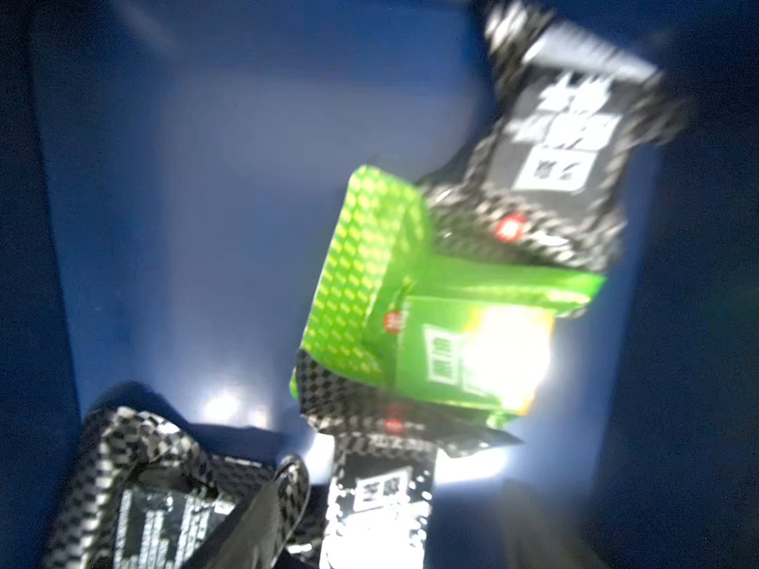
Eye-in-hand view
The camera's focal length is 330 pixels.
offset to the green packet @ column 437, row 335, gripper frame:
1.3 cm to the right, 3.8 cm up, 1.7 cm forward
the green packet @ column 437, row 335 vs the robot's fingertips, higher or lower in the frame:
Higher
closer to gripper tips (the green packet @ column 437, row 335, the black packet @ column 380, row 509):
The black packet
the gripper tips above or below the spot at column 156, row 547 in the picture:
Above
